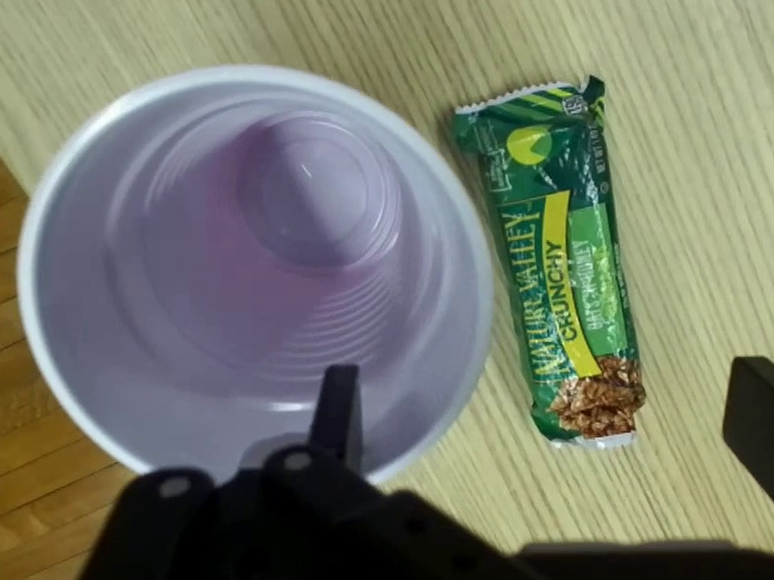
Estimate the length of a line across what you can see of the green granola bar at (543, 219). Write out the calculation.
Physical size ~ 12.9 cm
Endpoints: (526, 89), (573, 442)
Size in the image = sqrt((573 - 526)**2 + (442 - 89)**2) = 356 px
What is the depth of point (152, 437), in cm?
15.7
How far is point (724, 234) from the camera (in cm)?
26.0
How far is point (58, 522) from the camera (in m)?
1.128
